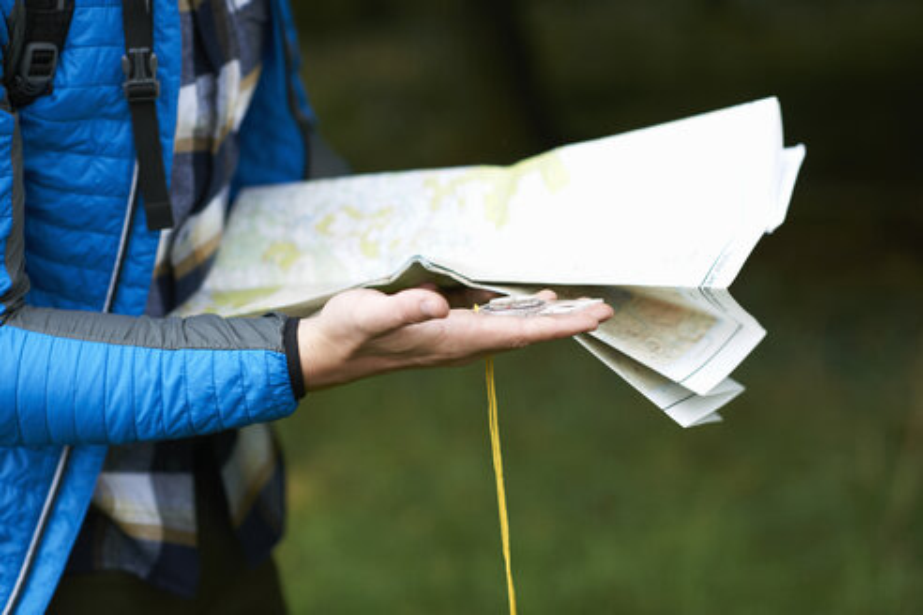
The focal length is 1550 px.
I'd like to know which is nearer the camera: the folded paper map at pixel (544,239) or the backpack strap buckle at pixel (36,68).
backpack strap buckle

